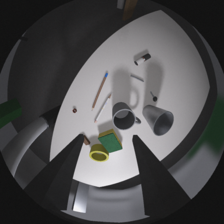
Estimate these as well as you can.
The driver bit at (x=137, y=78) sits 22.2 cm from the gripper's fingertips.
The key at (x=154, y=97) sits 25.2 cm from the gripper's fingertips.
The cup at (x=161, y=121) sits 22.0 cm from the gripper's fingertips.
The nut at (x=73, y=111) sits 22.5 cm from the gripper's fingertips.
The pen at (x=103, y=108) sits 16.7 cm from the gripper's fingertips.
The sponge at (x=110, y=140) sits 19.5 cm from the gripper's fingertips.
